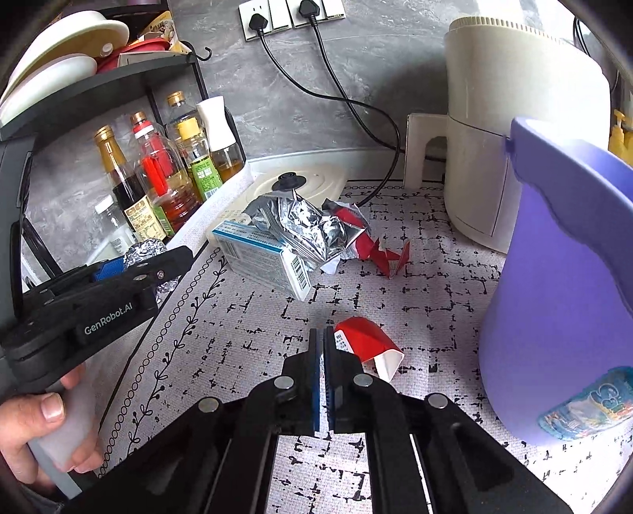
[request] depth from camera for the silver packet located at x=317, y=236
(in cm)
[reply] 19.6 centimetres
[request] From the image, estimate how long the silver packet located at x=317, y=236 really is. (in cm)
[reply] 8.6 centimetres
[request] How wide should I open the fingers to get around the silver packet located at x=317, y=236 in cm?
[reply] 3.7 centimetres
